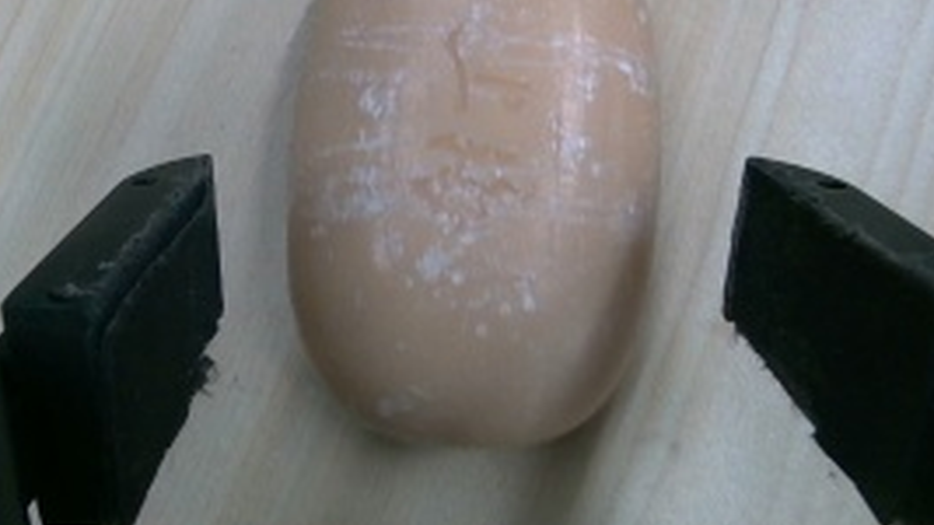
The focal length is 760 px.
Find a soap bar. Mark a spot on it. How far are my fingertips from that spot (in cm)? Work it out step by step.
Where the fingertips would meet: pixel (474, 208), depth ≈ 11.4 cm
Soap bar: pixel (473, 131), depth ≈ 11.3 cm
Ahead = object depth − fingertip depth = 11.3 − 11.4 = -0.1 cm
Right of the fingertips ≈ 0.0 cm
Down from the fingertips ≈ -1.1 cm
Distance = √(ahead² + right² + down²) = √((-0.1)² + 0.0² + (-1.1)²) = 1.1 cm
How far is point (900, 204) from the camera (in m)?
0.136
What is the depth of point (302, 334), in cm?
12.0
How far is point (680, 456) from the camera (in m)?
0.130
